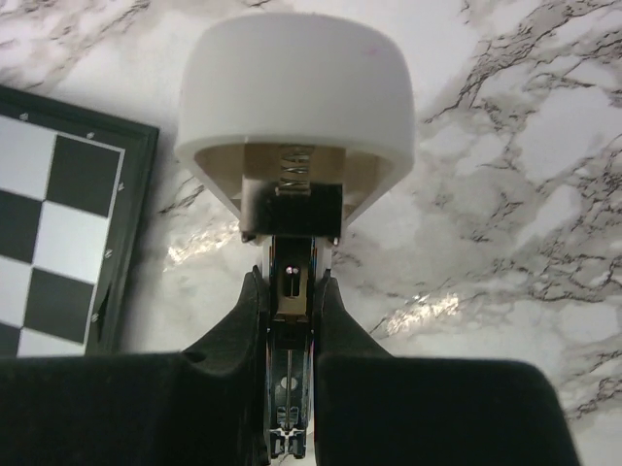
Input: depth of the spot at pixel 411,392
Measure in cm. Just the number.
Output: 3.2
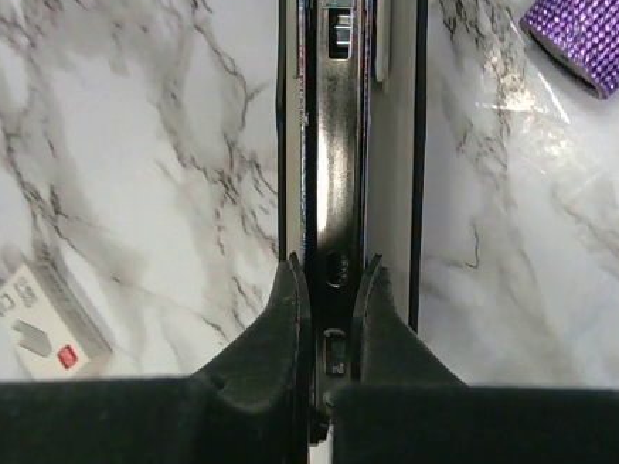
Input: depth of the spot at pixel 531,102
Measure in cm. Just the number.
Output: 18.2
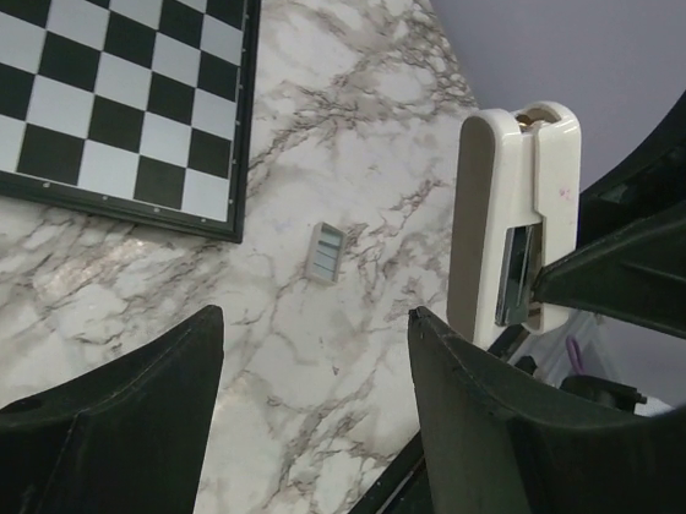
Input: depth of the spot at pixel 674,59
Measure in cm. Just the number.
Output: 55.3
